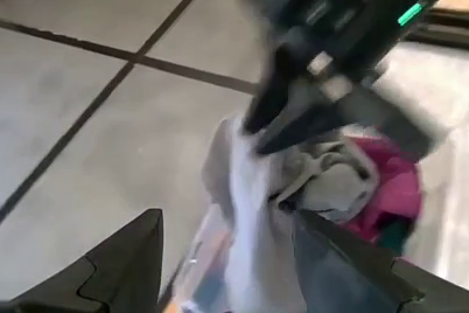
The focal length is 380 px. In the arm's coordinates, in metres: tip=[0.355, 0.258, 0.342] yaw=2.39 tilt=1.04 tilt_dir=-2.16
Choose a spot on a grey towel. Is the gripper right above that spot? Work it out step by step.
Grey towel: at (259, 223)
Spot straight below the gripper: below the image
Gap right in the image ~ -0.009 m
Gap up in the image ~ 0.094 m
Image right, in the arm's axes = (cos(yaw), sin(yaw)) = (cos(2.39), sin(2.39)) = (-0.731, 0.683)
Image up, in the arm's axes = (-sin(yaw), cos(yaw)) = (-0.683, -0.731)
Move = gap right * image right + gap up * image up = -0.009 * (-0.731, 0.683) + 0.094 * (-0.683, -0.731) = (-0.058, -0.075) m
Target = tip + move = (0.355, 0.258) + (-0.058, -0.075) = (0.297, 0.183) m
Distance to move = sqrt((-0.058)**2 + (-0.075)**2) = 0.095 m
Lined up (within 0.02 m)? 0.095 >= 0.02, so no
